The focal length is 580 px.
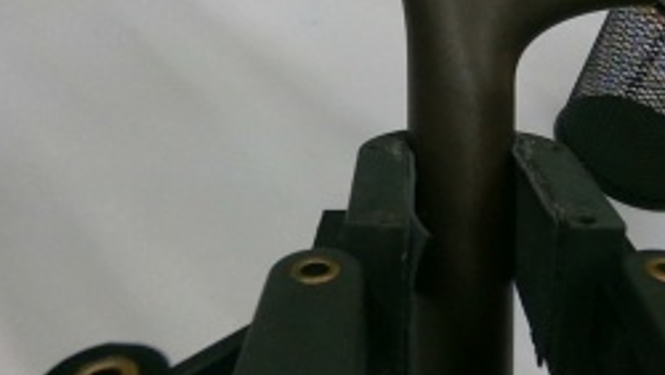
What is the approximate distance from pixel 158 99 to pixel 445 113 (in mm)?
226

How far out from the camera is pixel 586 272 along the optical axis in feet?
0.213

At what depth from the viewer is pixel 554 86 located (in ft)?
1.063

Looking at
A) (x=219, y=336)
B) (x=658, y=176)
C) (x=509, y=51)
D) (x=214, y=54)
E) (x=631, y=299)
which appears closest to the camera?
(x=631, y=299)

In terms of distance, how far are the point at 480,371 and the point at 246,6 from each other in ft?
0.995

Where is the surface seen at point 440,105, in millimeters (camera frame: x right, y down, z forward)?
(16, -12, 83)

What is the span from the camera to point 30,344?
20.1 centimetres

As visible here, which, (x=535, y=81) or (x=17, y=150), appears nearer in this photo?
(x=17, y=150)

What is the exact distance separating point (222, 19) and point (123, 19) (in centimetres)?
5.1

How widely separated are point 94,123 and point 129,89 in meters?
0.027

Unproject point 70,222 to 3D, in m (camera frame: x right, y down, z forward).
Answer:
(-0.097, 0.012, 0.234)

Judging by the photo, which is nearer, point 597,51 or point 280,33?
point 597,51

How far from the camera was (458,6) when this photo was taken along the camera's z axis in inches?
3.22

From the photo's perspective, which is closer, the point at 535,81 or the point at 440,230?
the point at 440,230

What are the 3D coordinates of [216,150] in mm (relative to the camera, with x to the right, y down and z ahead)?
(-50, -17, 265)

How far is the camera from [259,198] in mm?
249

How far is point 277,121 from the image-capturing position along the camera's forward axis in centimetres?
28.2

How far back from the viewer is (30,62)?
29.4cm

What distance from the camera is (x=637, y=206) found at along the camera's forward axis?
0.867 ft

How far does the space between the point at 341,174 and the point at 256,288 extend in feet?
0.222

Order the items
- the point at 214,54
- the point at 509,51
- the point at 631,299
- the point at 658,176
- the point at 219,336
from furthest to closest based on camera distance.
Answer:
the point at 214,54 > the point at 658,176 > the point at 219,336 > the point at 509,51 > the point at 631,299

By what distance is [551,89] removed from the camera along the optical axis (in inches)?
12.69

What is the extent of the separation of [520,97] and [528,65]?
35 mm
